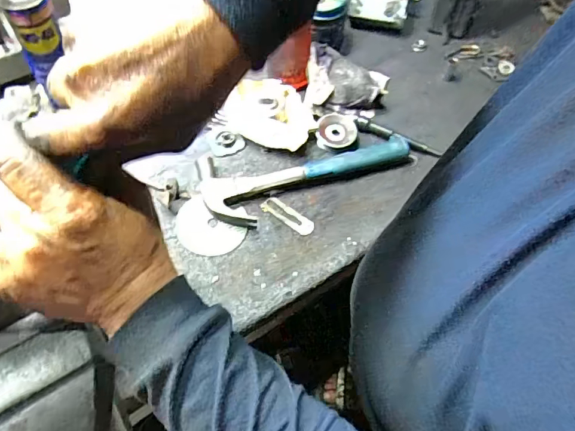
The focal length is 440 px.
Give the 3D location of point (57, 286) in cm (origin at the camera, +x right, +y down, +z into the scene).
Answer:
(-13.4, 4.2, 25.9)

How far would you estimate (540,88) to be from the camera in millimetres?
259

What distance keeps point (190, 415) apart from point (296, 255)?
0.378 meters

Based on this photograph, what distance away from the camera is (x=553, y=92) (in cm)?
24.6

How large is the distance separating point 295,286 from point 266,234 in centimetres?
9.3

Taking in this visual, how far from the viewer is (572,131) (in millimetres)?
227

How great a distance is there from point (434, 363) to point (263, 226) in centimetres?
39.6

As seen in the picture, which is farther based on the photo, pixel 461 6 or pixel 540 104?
pixel 461 6

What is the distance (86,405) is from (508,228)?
284 millimetres

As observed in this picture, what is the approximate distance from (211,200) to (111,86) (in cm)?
42.8

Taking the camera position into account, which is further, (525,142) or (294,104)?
(294,104)

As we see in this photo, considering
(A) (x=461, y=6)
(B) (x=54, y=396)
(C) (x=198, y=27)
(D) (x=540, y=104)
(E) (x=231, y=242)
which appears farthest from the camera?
(A) (x=461, y=6)

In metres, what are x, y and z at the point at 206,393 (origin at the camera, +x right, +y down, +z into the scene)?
(-0.050, 0.110, 0.273)

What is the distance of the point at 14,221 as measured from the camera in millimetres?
244

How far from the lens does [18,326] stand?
0.968 feet

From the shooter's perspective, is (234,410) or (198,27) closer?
(198,27)

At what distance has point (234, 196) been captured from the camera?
2.127 ft

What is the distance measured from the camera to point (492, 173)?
275mm

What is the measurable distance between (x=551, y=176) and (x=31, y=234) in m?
0.280

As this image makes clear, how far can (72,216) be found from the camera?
0.243 meters

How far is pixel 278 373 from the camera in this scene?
0.968ft

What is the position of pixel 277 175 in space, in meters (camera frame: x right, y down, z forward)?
(-0.016, -0.061, 0.680)

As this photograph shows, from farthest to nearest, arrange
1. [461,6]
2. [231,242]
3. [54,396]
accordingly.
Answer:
[461,6] > [231,242] > [54,396]
